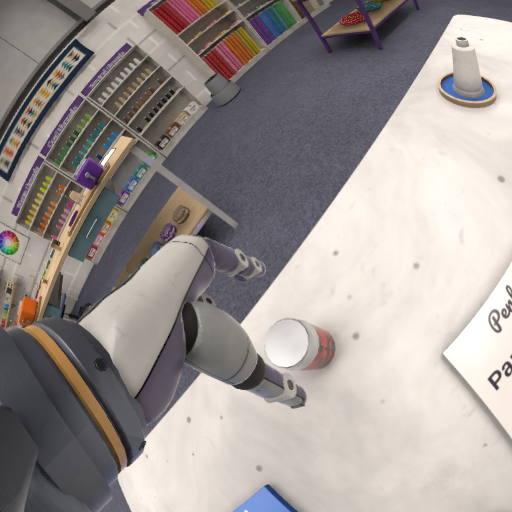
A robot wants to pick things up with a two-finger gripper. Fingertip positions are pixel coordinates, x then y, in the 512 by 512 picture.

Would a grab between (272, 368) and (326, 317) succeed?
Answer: Yes

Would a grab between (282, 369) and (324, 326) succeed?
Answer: Yes

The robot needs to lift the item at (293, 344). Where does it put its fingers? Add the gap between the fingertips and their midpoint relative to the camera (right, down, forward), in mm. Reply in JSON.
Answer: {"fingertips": [[291, 379], [307, 313]], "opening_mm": 78, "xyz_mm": [49, 102, 264]}

